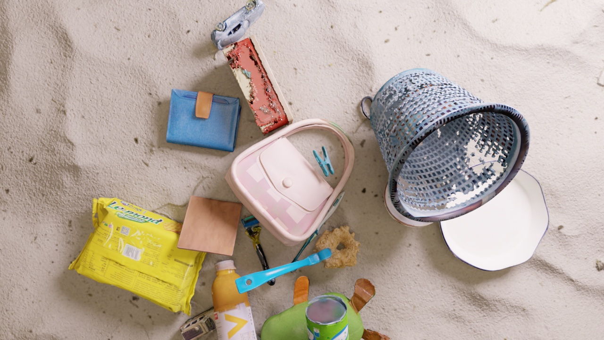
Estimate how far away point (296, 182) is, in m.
0.766
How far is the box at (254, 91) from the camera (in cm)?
79.4
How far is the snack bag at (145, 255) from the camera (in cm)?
81.5
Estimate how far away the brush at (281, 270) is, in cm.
77.4
